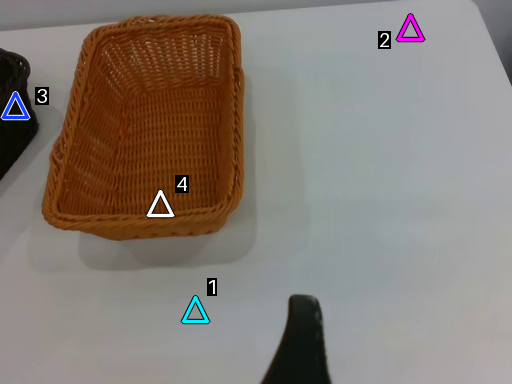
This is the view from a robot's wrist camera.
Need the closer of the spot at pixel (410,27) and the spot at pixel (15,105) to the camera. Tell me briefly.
The spot at pixel (15,105) is nearer.
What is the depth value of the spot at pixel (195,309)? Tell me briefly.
It's about 50.0 centimetres away.
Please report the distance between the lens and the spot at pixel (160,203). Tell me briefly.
About 56.8 centimetres.
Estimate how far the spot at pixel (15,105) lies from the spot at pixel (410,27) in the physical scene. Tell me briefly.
Roughly 54.2 centimetres.
